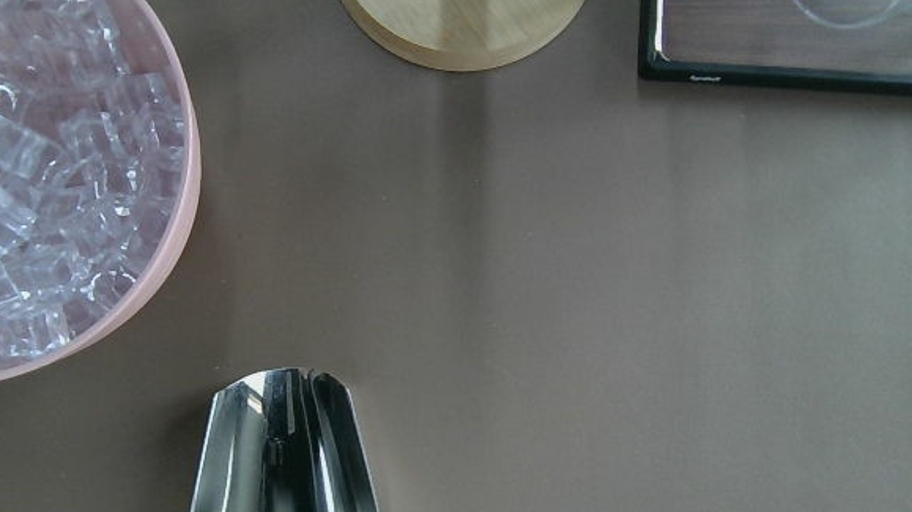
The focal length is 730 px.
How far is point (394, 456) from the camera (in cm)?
38.6
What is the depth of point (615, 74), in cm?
39.9
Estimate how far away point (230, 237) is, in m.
0.395
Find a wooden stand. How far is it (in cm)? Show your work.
Pixel: (451, 11)
Edges: (348, 11), (577, 11)
Span in the image = 577 - 348 = 229 px
Physical span ≈ 12.3 cm
Depth = focal length · physical span / span in the image = 730 · 12.3 / 229 = 39.2 cm
